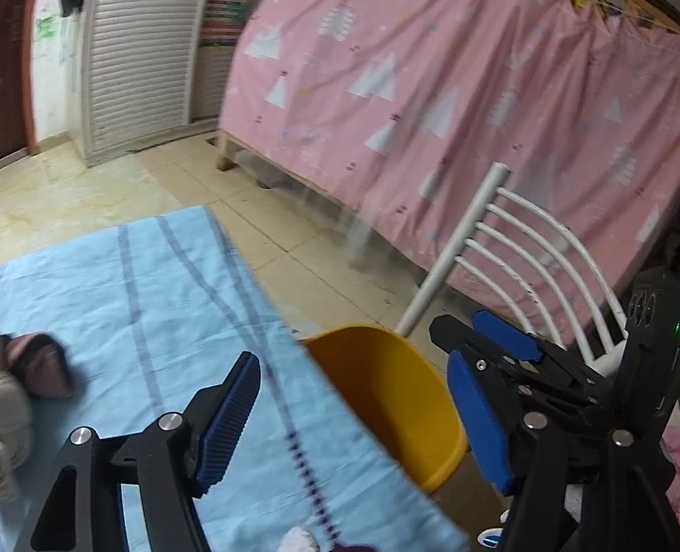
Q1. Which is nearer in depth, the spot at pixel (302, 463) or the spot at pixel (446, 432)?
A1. The spot at pixel (302, 463)

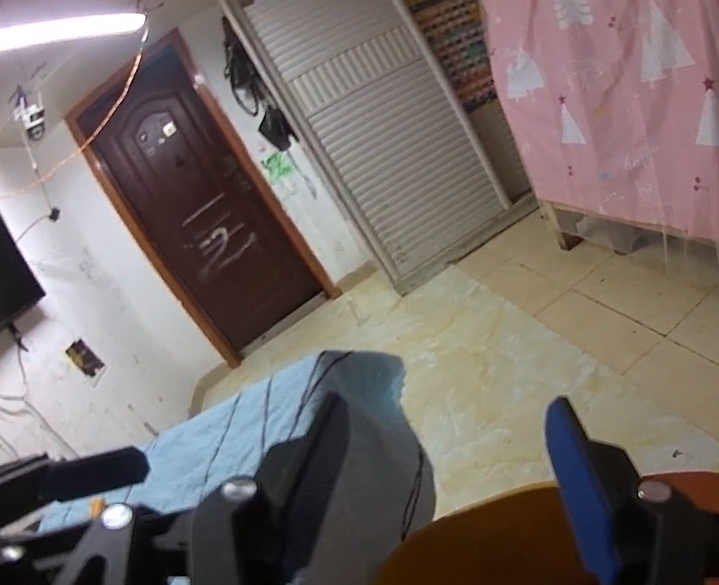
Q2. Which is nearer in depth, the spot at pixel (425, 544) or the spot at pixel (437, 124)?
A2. The spot at pixel (425, 544)

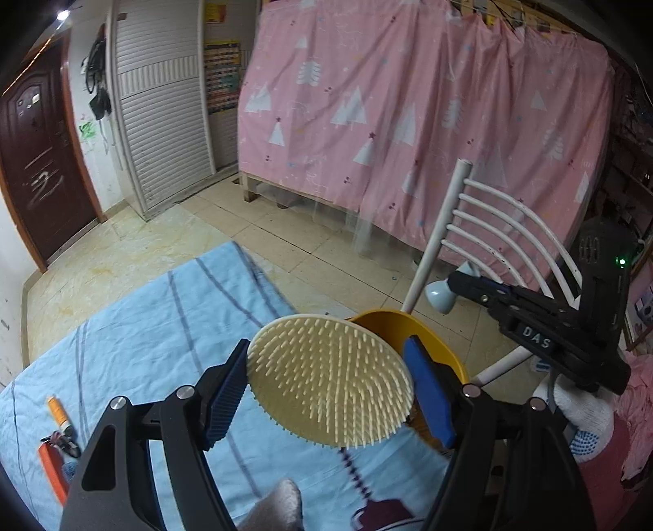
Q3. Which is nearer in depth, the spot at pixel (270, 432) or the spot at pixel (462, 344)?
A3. The spot at pixel (270, 432)

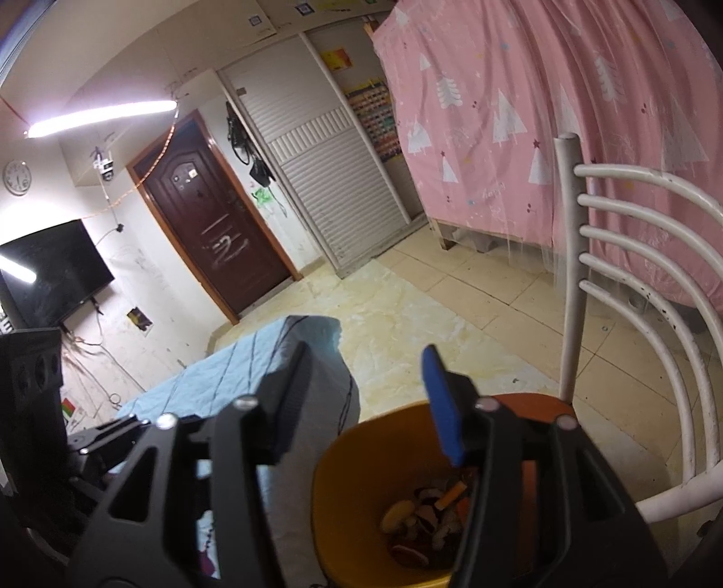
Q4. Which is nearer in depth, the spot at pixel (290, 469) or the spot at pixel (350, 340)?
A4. The spot at pixel (290, 469)

